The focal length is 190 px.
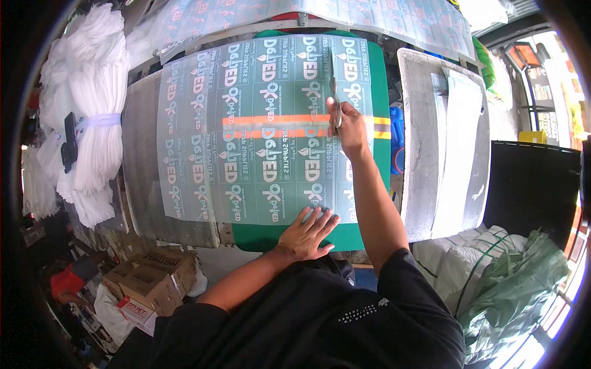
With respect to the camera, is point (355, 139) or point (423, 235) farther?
point (423, 235)

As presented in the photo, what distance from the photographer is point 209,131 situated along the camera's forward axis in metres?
0.413

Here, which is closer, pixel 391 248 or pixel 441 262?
pixel 391 248

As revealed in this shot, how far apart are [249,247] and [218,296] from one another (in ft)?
0.751

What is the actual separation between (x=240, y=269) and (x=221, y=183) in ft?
0.703

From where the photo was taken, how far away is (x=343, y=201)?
0.449 metres

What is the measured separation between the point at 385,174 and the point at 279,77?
34.5cm

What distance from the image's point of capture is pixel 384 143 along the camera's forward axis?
42.8cm

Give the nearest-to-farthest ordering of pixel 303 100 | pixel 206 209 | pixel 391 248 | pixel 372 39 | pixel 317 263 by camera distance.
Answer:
pixel 391 248 < pixel 303 100 < pixel 206 209 < pixel 317 263 < pixel 372 39

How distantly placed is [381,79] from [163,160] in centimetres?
62.8

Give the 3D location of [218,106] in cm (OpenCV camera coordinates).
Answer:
(-21.8, -18.7, 40.2)

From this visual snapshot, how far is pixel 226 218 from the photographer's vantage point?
45.5 centimetres

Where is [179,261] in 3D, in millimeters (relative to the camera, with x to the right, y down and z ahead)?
(-1077, 666, 1232)

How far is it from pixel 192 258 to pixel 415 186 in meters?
1.697

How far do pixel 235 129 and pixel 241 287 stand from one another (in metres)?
0.343

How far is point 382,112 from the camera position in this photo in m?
0.412

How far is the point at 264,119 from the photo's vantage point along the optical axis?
408mm

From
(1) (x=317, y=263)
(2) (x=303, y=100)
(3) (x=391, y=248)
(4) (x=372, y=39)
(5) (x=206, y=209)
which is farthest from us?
(4) (x=372, y=39)

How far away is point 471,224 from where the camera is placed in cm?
47.6

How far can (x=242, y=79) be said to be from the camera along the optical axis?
1.276ft

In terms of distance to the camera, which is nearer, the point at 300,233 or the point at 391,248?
the point at 391,248

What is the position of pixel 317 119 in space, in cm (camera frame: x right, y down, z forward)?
(2.3, -14.3, 41.2)

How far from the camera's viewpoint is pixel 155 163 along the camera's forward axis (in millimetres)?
423
